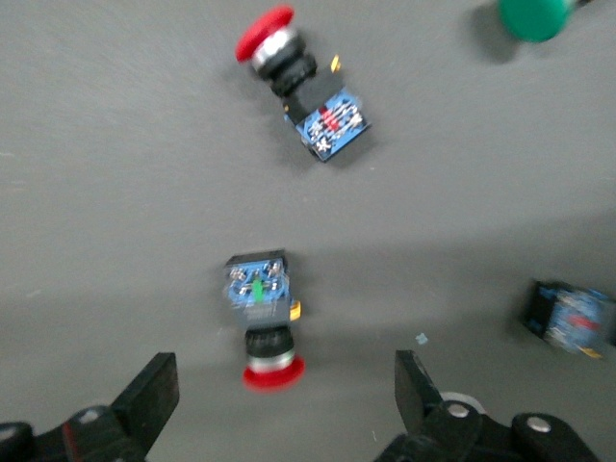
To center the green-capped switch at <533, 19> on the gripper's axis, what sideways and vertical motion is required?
right 5 in and up 7 in
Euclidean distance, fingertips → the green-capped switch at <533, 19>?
9 in
